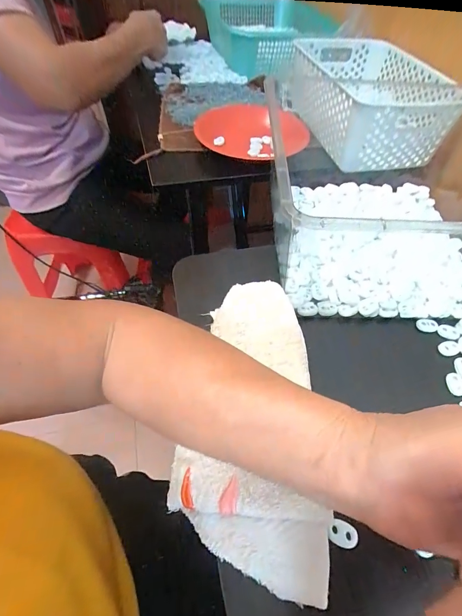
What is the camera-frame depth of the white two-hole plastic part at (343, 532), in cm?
22.6
